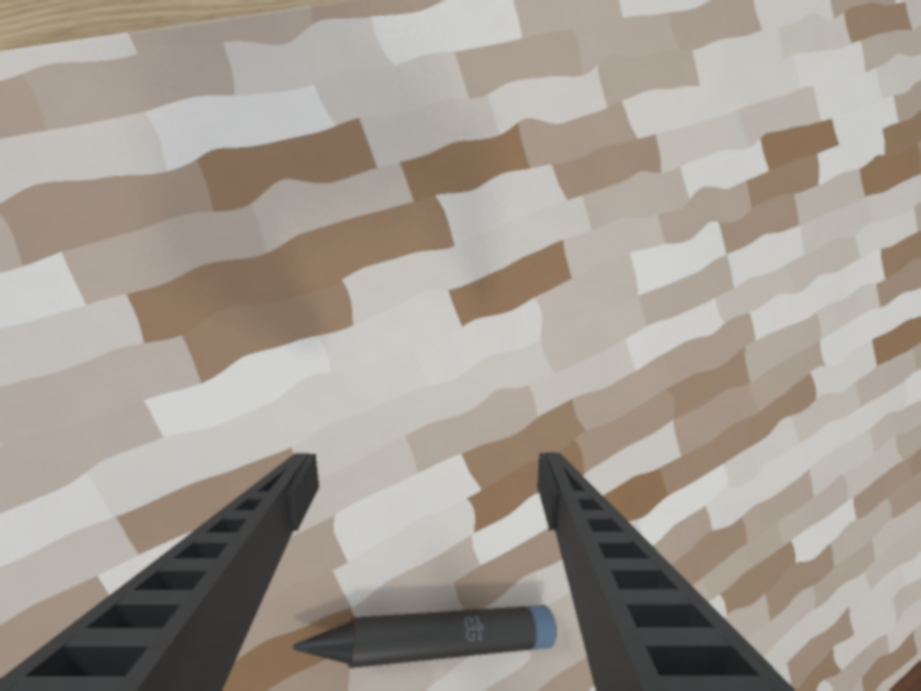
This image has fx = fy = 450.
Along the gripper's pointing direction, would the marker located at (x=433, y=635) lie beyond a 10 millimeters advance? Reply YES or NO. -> YES
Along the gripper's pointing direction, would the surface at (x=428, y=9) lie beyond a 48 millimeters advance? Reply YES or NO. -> YES
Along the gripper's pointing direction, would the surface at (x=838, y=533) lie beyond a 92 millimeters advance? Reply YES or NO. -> YES
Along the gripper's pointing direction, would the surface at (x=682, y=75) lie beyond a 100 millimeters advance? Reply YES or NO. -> YES
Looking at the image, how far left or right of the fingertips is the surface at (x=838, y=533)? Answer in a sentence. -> The sideways correction needed to align the end effector with the surface at (x=838, y=533) is 26.4 centimeters right.
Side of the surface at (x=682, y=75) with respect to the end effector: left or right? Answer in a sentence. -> With respect to the fingers, the surface at (x=682, y=75) is located on the right.
